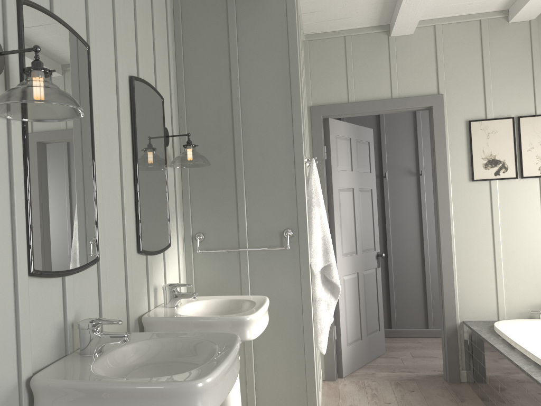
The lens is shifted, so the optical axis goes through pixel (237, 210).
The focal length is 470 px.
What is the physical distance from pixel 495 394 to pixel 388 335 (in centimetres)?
197

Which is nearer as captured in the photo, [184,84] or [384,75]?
[184,84]

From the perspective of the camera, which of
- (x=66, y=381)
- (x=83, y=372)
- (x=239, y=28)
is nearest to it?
(x=66, y=381)

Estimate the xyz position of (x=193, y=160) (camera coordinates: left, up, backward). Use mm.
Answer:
(242, 270, -2525)

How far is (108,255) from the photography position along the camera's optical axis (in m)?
1.90

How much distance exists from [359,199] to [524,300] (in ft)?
4.79

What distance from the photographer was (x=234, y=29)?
9.32 ft

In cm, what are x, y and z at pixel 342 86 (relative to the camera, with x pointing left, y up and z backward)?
(-84, 98, -373)

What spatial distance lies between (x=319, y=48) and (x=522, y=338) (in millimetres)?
2590

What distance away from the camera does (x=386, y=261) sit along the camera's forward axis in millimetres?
4908

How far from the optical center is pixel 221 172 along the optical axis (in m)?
2.86

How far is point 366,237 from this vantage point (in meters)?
4.19

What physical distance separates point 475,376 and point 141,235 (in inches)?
103

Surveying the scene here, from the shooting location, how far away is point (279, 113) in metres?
2.80

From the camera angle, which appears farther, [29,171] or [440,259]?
[440,259]

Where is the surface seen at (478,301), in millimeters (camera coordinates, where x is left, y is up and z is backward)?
(-1815, -684, -3524)

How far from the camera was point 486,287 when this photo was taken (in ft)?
11.5

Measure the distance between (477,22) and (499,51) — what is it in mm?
272

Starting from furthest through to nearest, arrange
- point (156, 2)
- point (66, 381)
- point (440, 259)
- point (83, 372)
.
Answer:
1. point (440, 259)
2. point (156, 2)
3. point (83, 372)
4. point (66, 381)

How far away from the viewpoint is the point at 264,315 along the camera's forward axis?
2245 millimetres

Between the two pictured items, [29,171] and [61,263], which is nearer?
[29,171]

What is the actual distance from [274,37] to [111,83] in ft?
3.99

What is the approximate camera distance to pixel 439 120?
3.56 m
